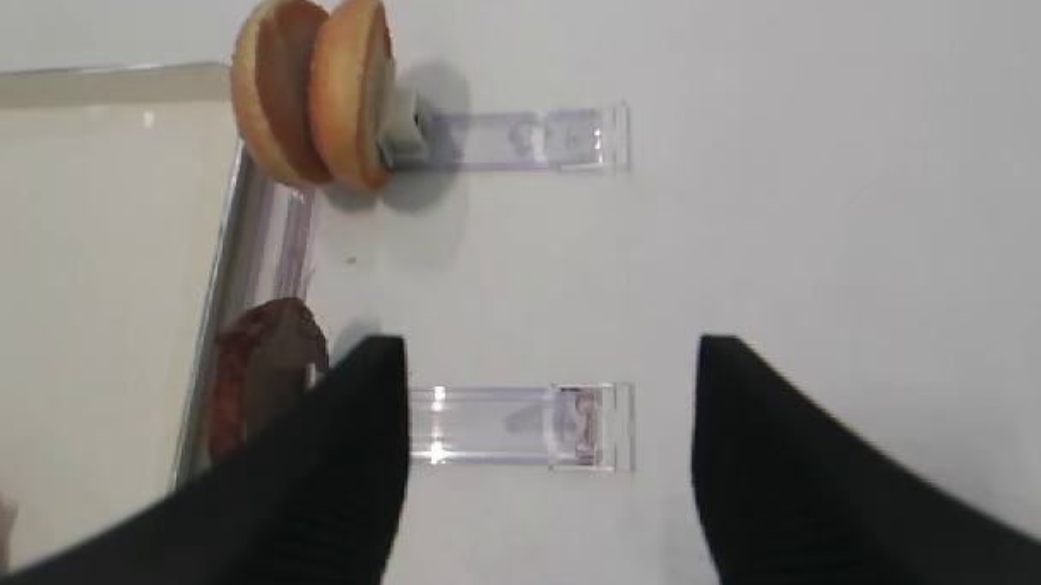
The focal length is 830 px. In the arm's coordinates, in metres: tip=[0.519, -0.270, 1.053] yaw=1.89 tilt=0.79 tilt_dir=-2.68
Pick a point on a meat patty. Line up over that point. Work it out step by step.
Meat patty: at (262, 373)
Spot straight below the gripper: (632, 509)
Error right in the image ~ -0.136 m
Error up in the image ~ 0.045 m
Image right, in the arm's axes = (cos(yaw), sin(yaw)) = (cos(1.89), sin(1.89)) = (-0.314, 0.949)
Image up, in the arm's axes = (-sin(yaw), cos(yaw)) = (-0.949, -0.314)
Move = error right * image right + error up * image up = -0.136 * (-0.314, 0.949) + 0.045 * (-0.949, -0.314) = (0.000, -0.143) m
Target = tip + move = (0.519, -0.270) + (0.000, -0.143) = (0.519, -0.413) m
Length of the move = sqrt(0.000**2 + (-0.143)**2) = 0.143 m
Lined up already (within 0.02 m)? 0.143 >= 0.02, so no
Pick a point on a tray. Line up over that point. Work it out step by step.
Tray: at (120, 245)
Spot straight below the gripper: (632, 509)
Error right in the image ~ -0.262 m
Error up in the image ~ 0.132 m
Image right, in the arm's axes = (cos(yaw), sin(yaw)) = (cos(1.89), sin(1.89)) = (-0.314, 0.949)
Image up, in the arm's axes = (-sin(yaw), cos(yaw)) = (-0.949, -0.314)
Move = error right * image right + error up * image up = -0.262 * (-0.314, 0.949) + 0.132 * (-0.949, -0.314) = (-0.043, -0.290) m
Target = tip + move = (0.519, -0.270) + (-0.043, -0.290) = (0.476, -0.560) m
Length of the move = sqrt((-0.043)**2 + (-0.290)**2) = 0.293 m
Lined up already (within 0.02 m)? 0.293 >= 0.02, so no
